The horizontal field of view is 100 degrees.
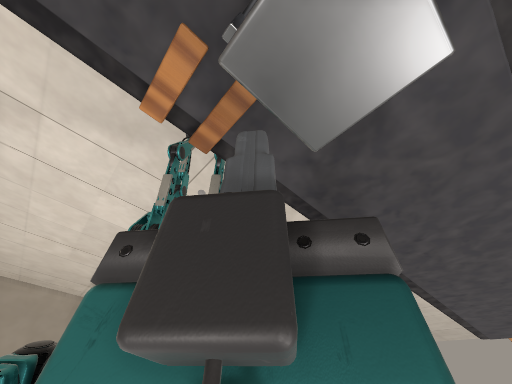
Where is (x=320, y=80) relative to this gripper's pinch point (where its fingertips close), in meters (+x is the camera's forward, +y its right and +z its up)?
(-0.004, 0.047, 0.047)

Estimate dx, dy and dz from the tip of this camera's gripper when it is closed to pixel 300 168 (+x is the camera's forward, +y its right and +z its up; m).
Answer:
(0.261, 0.087, 0.014)

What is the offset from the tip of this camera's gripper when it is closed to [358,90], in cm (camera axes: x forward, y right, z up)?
(-0.1, 7.5, 4.1)

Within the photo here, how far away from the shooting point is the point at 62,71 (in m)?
1.182

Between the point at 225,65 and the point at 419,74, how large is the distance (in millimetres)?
131

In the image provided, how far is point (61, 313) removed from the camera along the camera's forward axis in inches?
158.67

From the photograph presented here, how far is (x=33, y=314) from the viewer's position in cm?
379.8

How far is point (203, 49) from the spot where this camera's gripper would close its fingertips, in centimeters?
20.9

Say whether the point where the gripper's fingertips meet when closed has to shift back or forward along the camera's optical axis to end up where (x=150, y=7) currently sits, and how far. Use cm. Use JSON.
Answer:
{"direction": "forward", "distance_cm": 10.1}

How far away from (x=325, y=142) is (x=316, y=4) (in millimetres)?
94

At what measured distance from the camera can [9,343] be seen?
3482 millimetres

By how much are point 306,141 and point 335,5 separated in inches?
3.53

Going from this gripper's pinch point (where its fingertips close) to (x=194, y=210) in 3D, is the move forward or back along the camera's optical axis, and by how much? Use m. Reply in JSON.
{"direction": "back", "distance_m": 0.101}

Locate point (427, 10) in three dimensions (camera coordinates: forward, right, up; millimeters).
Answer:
(121, 96, 102)

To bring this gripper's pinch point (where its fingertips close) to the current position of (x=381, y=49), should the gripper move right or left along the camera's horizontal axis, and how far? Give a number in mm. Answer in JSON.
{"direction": "right", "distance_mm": 80}

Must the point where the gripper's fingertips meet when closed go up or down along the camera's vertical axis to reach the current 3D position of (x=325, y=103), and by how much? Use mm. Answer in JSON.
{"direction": "up", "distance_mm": 35}

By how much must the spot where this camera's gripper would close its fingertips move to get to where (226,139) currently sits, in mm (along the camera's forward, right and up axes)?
(226, -51, 61)

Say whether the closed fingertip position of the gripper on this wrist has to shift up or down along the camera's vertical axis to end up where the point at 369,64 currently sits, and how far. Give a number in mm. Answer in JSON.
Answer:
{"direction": "up", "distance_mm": 52}

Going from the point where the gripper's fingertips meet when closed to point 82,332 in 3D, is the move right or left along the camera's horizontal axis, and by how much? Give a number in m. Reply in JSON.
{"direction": "left", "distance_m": 0.044}

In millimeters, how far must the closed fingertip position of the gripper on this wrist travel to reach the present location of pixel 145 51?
255
